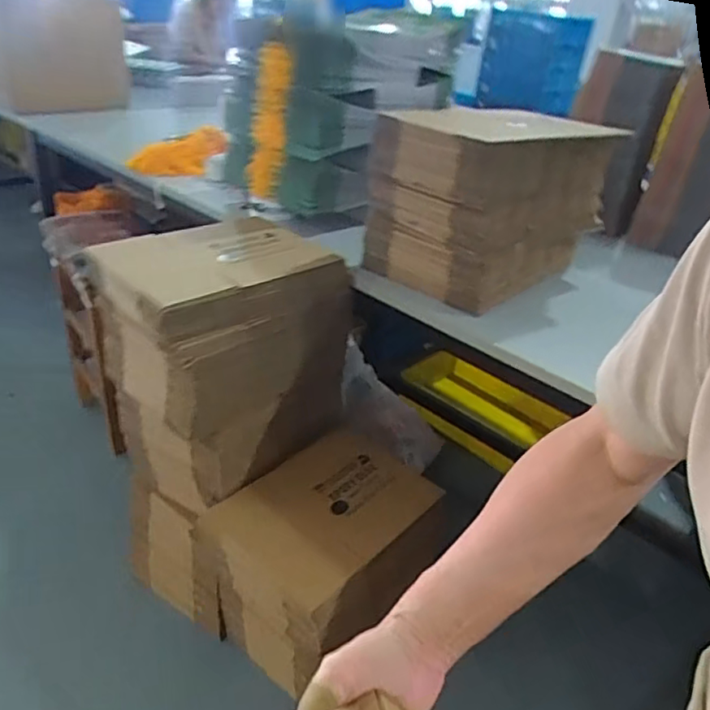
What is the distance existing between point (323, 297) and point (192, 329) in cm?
28.2

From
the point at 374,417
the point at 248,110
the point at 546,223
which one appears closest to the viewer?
the point at 546,223

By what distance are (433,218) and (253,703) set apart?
1.607m

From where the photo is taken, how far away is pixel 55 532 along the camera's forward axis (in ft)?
5.683

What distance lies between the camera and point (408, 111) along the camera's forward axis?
1399 millimetres

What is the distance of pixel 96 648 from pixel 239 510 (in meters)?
1.023

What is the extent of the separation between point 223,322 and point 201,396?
5.46 inches

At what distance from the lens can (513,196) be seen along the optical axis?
1.061 meters

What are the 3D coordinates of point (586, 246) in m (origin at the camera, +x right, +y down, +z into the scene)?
(0.575, -0.269, 1.455)

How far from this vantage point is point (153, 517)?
1246 millimetres

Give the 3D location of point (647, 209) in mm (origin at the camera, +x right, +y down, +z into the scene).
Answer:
(728, -362, 1464)

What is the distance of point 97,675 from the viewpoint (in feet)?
5.606

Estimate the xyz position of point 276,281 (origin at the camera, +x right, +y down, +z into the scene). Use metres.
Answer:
(-0.142, -0.133, 1.066)

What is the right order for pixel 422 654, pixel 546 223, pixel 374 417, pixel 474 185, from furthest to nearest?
1. pixel 374 417
2. pixel 546 223
3. pixel 474 185
4. pixel 422 654

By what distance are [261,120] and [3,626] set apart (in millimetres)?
1515

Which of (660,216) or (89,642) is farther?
(89,642)

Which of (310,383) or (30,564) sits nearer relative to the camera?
(310,383)

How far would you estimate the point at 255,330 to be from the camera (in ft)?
3.454

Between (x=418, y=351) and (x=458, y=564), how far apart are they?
1.679 m

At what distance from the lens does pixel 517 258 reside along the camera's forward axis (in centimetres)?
110.1

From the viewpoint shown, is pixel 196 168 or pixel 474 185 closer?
pixel 474 185

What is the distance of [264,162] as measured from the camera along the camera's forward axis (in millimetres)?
1387

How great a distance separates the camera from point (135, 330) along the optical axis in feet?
3.388
